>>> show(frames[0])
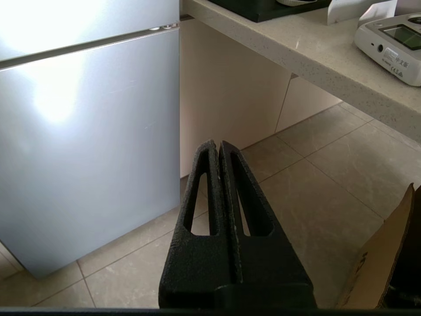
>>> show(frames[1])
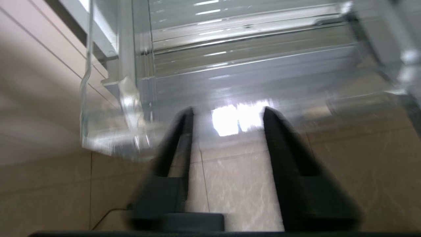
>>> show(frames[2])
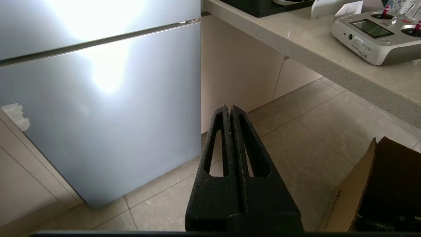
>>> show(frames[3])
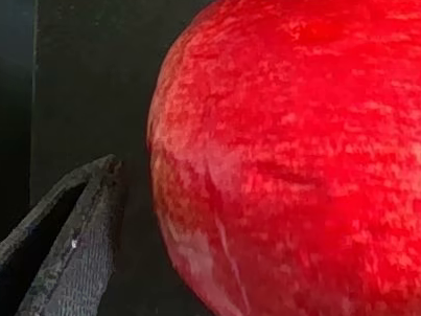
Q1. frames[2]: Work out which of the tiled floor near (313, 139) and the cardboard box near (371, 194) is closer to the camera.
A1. the cardboard box

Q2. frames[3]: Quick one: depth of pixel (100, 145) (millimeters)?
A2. 194 mm

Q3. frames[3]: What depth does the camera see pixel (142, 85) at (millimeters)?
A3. 196 mm

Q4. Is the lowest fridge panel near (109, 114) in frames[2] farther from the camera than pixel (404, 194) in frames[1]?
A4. no

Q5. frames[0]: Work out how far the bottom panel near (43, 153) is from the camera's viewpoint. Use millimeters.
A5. 709 mm

